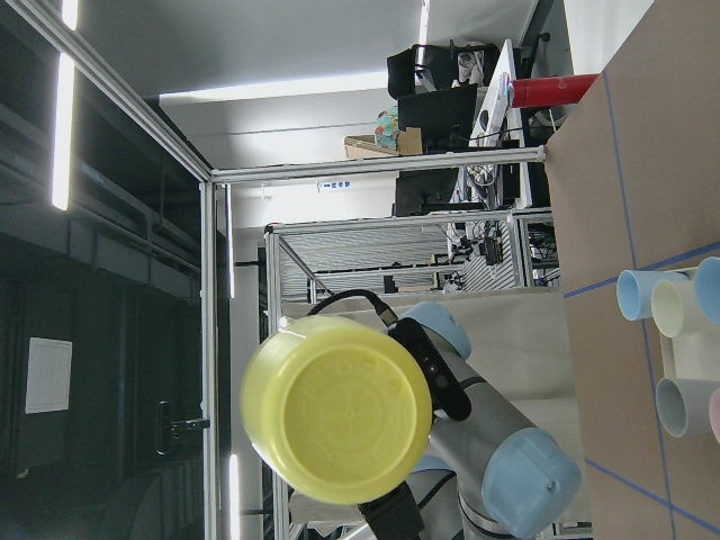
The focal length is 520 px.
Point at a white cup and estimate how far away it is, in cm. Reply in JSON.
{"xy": [678, 315], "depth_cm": 65.8}
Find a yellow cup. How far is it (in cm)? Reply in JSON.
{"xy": [335, 405], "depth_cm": 16.9}
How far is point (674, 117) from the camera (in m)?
0.782
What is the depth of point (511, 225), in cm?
196.6
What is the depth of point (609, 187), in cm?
102.2
